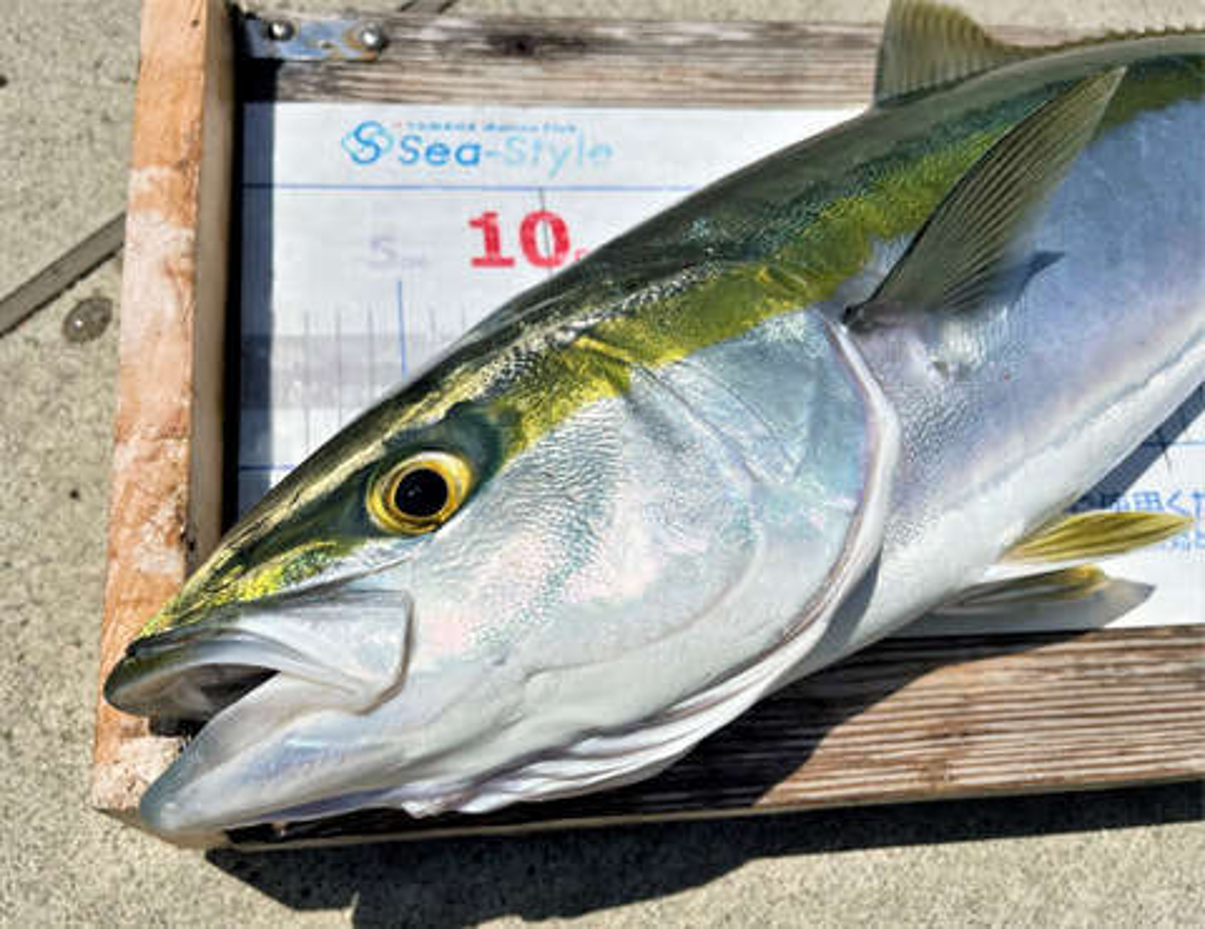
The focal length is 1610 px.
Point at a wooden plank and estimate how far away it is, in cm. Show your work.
Pixel: (603, 66)
Edge pixels: (264, 66), (1055, 36)
Span in the image = sqrt((1055 - 264)^2 + (66 - 36)^2) = 792 px
Actual span: about 26.5 cm
Depth = focal length * actual span / span in the image = 1610 * 26.5 / 792 = 53.9 cm
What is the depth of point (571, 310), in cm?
37.8
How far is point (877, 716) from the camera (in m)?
0.46
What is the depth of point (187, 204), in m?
0.45
